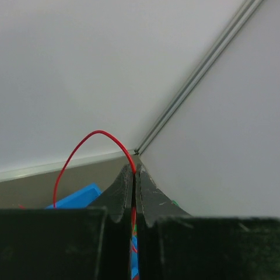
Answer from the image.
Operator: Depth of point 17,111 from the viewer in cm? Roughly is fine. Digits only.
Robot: 49
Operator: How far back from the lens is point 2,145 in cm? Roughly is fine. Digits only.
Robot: 54
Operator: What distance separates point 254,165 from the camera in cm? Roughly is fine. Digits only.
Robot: 65
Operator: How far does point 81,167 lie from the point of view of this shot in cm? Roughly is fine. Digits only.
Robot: 76
